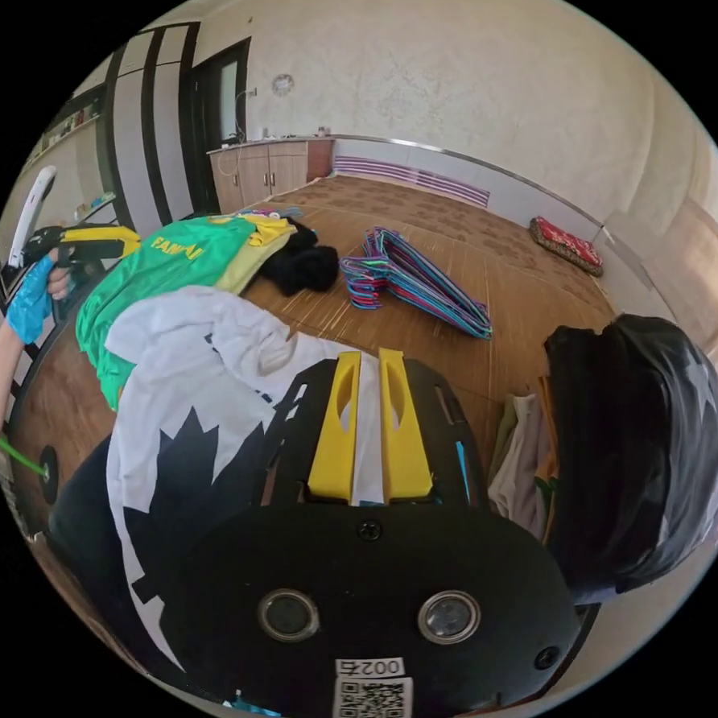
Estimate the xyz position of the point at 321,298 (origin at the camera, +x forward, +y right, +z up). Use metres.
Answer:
(0.605, -0.105, 0.167)

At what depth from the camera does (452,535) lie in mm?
42

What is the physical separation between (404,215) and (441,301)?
3.107ft

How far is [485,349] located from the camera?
1.805ft

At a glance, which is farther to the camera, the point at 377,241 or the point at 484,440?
the point at 377,241

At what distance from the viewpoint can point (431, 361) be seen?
0.507 meters

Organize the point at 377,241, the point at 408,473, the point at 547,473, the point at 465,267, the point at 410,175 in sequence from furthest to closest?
the point at 410,175 > the point at 465,267 > the point at 377,241 > the point at 547,473 > the point at 408,473

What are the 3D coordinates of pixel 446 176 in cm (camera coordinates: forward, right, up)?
(154.2, 77.5, 165.2)

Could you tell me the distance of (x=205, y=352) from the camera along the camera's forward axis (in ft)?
1.422

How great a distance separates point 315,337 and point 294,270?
237 mm

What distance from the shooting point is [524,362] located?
0.536 m

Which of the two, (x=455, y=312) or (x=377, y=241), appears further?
(x=377, y=241)

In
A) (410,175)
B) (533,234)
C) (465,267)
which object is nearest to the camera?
(465,267)

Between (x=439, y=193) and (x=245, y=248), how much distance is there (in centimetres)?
194.7

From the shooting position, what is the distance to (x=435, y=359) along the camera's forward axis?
51.2cm

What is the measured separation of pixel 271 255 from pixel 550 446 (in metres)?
0.786

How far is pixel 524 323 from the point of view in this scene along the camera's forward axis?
0.645m

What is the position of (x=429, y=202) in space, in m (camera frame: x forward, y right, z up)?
(1.436, 0.533, 1.208)

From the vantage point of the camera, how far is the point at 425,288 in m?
0.515

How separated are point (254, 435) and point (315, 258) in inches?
18.73

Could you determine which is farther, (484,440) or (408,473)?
(484,440)

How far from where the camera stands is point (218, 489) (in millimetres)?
278

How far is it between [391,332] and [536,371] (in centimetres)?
43.8
